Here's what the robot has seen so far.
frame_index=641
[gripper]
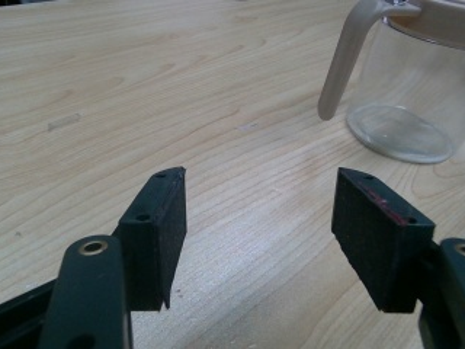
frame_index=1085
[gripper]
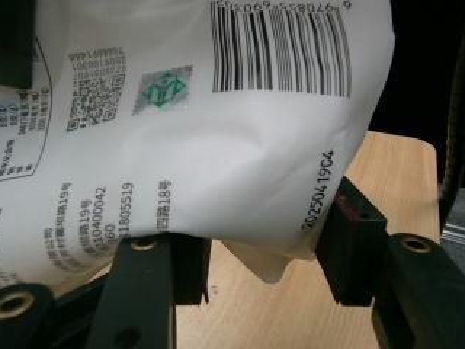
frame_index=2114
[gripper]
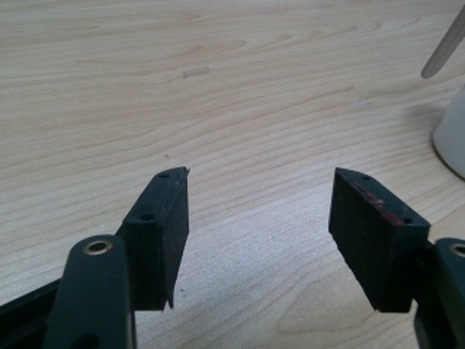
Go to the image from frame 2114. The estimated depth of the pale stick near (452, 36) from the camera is 7.5 inches.
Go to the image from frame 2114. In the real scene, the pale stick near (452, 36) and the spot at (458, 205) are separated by 4.1 inches, point to point.
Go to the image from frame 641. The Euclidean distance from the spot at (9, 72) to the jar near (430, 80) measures 12.1 inches.
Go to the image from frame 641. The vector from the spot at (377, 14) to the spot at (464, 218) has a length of 4.7 inches.
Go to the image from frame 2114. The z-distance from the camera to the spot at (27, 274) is 4.9 inches.
